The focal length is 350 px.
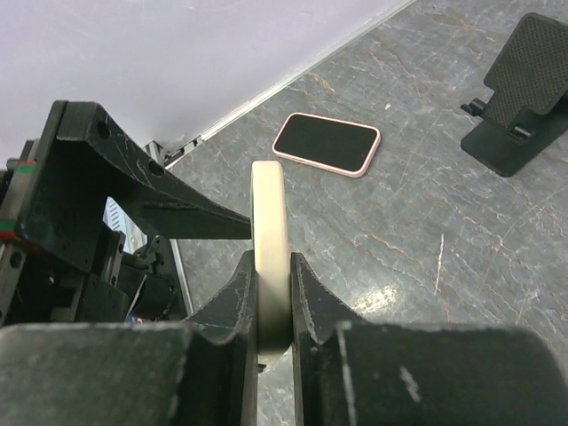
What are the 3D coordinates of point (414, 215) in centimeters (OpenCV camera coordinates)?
(15.8, 0.2, 41.3)

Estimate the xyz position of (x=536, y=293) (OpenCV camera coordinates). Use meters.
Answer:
(0.249, 0.078, 0.336)

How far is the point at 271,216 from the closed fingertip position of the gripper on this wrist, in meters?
0.031

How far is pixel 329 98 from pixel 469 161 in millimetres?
226

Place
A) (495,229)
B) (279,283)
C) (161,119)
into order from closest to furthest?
(279,283), (495,229), (161,119)

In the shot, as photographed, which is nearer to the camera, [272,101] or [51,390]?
[51,390]

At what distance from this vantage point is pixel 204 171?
584 millimetres

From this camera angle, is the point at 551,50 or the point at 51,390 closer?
the point at 51,390

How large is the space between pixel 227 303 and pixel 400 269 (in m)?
0.342

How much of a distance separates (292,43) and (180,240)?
1.277 ft

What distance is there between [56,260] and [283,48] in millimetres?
565

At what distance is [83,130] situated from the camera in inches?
5.45

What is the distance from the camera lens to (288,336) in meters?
0.113

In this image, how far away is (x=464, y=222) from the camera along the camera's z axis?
38.8 cm

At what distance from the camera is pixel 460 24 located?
488mm

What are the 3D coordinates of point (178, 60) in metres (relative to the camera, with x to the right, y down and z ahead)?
(-0.168, -0.248, 0.559)

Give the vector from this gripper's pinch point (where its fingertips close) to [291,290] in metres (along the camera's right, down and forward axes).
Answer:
(0.005, 0.005, -0.034)

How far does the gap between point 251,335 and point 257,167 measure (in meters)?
0.072

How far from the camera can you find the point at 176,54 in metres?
0.550

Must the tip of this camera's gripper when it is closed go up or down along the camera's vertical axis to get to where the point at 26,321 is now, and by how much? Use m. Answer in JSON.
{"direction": "down", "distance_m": 0.023}

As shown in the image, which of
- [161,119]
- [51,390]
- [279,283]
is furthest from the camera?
[161,119]

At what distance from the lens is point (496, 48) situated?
1.481 ft

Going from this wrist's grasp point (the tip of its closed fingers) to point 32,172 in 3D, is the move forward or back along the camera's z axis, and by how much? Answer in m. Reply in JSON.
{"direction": "back", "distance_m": 0.020}

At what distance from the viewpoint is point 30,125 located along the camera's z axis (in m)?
0.558

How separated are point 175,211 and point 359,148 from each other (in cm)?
33.4

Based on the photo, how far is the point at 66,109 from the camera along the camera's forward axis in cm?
14.2

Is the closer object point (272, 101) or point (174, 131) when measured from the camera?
point (272, 101)
